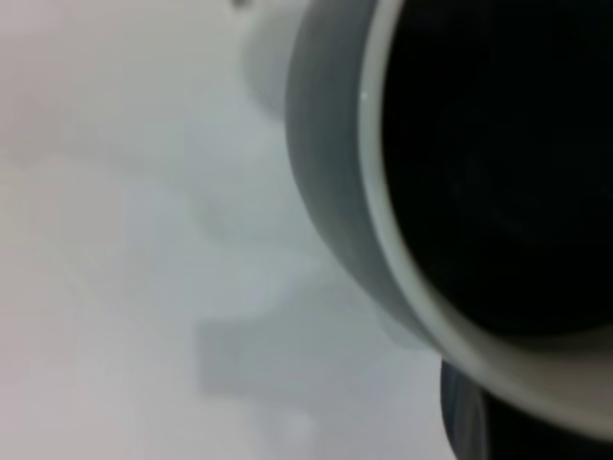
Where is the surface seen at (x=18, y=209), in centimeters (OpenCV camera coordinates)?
(-7.7, -0.7, 16.1)

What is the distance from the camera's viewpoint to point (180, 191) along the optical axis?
0.534 ft

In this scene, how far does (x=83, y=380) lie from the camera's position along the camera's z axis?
0.171 m

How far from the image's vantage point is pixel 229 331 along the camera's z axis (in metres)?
0.171

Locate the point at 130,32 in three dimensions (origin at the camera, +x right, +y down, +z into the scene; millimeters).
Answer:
(-45, -53, 154)

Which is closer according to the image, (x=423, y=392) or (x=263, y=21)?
(x=263, y=21)

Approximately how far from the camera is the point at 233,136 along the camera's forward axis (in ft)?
0.528

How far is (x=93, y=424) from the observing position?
173mm

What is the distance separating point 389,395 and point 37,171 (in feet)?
0.393

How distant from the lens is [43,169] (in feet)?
0.522

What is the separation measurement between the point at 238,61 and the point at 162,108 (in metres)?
0.024

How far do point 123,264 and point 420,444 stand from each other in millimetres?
105

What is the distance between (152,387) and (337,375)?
0.180 feet

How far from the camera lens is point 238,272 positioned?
0.552 feet

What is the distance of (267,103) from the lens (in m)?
0.160

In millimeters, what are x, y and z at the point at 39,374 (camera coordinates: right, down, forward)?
(-75, 40, 169)

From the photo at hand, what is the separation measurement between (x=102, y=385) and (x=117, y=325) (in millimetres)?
19

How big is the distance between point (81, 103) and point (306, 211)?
0.220 feet

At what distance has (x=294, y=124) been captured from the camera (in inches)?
6.21
